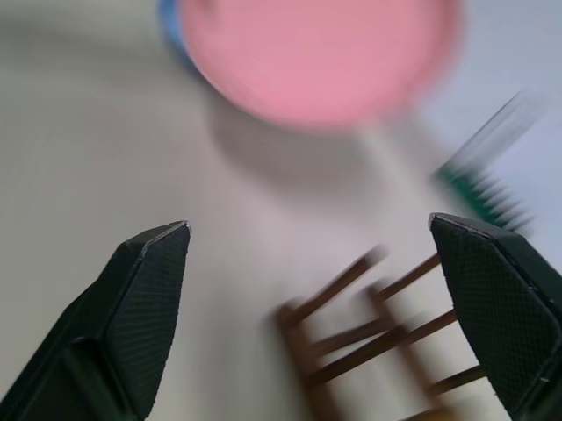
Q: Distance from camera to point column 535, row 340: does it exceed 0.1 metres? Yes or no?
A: no
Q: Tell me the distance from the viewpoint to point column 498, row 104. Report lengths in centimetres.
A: 57.7 centimetres
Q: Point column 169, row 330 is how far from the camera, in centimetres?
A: 8.3 centimetres
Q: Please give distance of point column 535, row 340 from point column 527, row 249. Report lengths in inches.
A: 0.7 inches
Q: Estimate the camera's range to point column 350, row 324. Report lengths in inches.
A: 10.0 inches
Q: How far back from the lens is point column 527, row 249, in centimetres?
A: 7.0 centimetres
